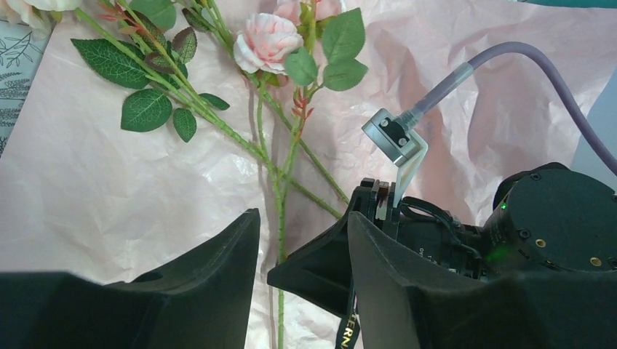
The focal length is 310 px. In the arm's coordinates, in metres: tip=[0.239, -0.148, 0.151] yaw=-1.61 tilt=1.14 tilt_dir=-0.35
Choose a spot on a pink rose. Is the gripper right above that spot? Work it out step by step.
Pink rose: at (268, 39)
Going straight down, the gripper lands at: (214, 223)
Offset right in the picture ≈ 0.018 m
Offset up in the picture ≈ 0.148 m
Picture right, in the arm's axes = (cos(yaw), sin(yaw)) = (cos(-1.61), sin(-1.61)) = (-0.039, -0.999)
Picture up, in the arm's axes = (-sin(yaw), cos(yaw)) = (0.999, -0.039)
Move = offset right · picture right + offset up · picture up = 0.018 · (-0.039, -0.999) + 0.148 · (0.999, -0.039) = (0.147, -0.024) m
New position = tip + move = (0.239, -0.148) + (0.147, -0.024) = (0.386, -0.172) m
Length of the move = √(0.147² + (-0.024)²) = 0.149 m
Lined up (within 0.02 m)? 0.149 ≥ 0.02, so no
